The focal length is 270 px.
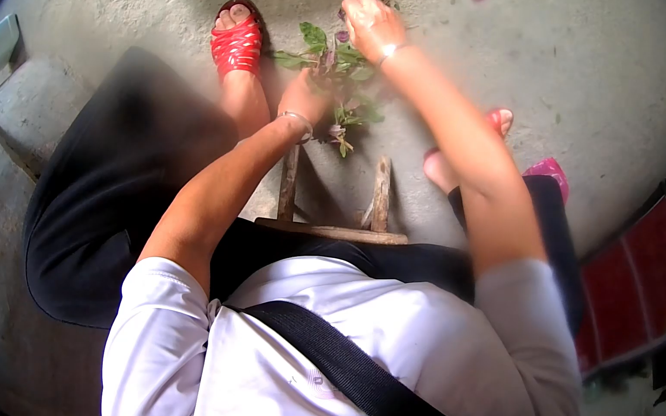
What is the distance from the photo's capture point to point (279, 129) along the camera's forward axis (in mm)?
310

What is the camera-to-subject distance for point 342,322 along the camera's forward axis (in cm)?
16.4

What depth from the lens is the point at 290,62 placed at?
0.382 metres

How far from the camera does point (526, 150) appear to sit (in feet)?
1.702

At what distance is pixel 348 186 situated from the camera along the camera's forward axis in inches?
25.35

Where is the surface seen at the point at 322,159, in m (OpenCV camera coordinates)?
(-0.024, -0.106, 0.579)

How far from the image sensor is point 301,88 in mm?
356

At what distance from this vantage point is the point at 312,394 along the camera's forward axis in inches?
4.36

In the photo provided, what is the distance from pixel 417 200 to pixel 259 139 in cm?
51.7

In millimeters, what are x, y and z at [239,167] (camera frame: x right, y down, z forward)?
(-93, -40, 248)

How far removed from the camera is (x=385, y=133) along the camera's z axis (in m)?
0.516

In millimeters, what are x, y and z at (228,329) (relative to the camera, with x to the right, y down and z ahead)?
(-66, 75, 144)

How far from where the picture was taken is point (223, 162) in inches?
9.45

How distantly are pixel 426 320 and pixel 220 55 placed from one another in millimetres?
433
